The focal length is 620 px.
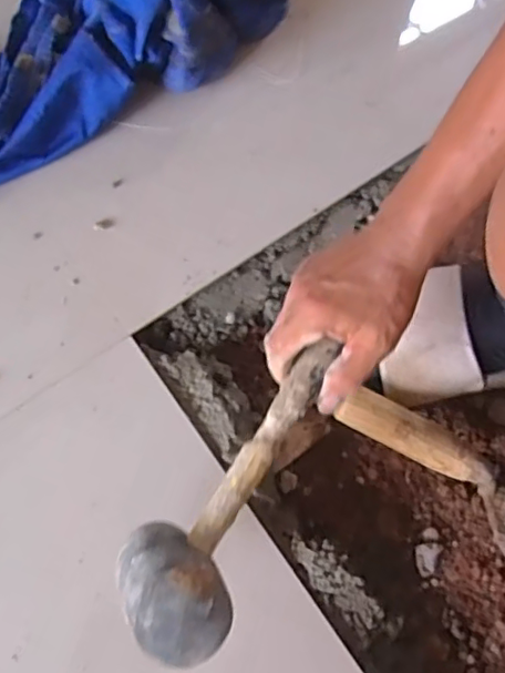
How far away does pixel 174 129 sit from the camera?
569mm

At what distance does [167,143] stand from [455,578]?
44.5 cm

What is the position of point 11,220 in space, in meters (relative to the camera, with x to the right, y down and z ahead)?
(-0.211, -0.102, 0.524)

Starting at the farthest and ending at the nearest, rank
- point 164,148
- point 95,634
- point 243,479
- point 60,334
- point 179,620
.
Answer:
1. point 164,148
2. point 60,334
3. point 95,634
4. point 243,479
5. point 179,620

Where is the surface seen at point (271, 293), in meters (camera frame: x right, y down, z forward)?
(0.015, -0.039, 0.553)

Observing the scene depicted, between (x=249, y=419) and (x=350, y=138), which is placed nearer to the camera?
(x=249, y=419)

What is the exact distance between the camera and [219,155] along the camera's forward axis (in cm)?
57.2

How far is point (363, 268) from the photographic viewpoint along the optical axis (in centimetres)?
40.5

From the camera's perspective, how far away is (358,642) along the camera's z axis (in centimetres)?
47.3

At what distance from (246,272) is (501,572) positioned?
32.2 cm

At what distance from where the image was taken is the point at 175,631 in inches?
13.13

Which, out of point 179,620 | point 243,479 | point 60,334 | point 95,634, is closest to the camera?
point 179,620

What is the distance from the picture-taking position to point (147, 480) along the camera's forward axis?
48.1cm

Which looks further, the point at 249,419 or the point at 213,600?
the point at 249,419

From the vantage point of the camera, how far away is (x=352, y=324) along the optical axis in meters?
0.399

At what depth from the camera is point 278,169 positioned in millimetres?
585

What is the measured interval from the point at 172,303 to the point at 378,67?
1.035 ft

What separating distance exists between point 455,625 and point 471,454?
0.140 meters

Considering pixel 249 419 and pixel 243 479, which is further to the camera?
pixel 249 419

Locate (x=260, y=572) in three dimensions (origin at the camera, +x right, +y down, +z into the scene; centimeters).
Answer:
(0.4, 17.6, 47.2)

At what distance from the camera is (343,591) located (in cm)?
47.9

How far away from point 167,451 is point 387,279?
0.217m

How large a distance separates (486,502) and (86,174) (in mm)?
439
